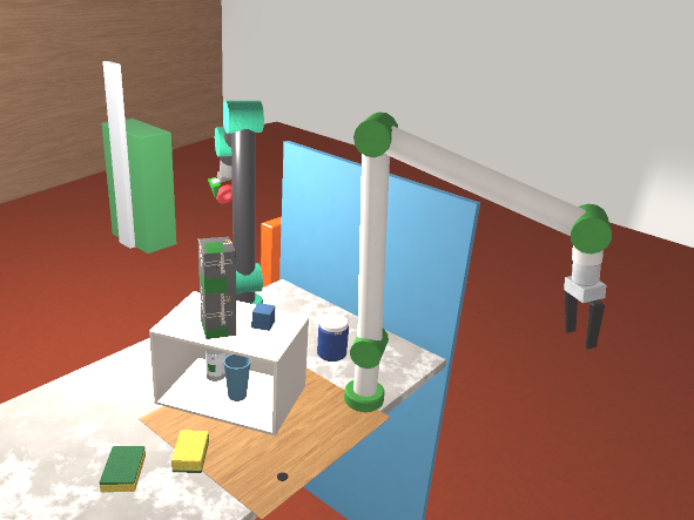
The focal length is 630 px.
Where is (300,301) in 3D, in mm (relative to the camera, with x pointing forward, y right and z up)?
(2028, -151, -132)

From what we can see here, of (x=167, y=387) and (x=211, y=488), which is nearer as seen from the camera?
(x=211, y=488)

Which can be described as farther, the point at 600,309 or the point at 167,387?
the point at 167,387

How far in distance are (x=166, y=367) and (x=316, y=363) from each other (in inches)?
15.98

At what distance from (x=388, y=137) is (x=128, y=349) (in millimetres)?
961

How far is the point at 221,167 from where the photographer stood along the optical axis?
194.8cm

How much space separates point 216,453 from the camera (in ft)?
4.581

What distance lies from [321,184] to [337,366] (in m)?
0.554

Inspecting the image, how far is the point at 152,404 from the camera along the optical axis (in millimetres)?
1531

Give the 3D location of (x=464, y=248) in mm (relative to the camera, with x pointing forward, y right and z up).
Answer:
(1634, 308, 31)

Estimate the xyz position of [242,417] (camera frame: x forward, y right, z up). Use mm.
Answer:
(1498, -248, -374)

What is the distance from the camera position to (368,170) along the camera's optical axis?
1.312 m

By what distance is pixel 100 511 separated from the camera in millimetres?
1240

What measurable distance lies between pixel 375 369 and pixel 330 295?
0.531 meters

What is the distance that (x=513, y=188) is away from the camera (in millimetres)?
1245

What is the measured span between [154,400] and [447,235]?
0.849m

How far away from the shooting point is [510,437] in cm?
278.7

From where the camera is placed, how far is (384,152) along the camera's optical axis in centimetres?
127.1

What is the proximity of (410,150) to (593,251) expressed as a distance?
416mm

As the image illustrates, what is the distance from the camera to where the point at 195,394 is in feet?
5.116
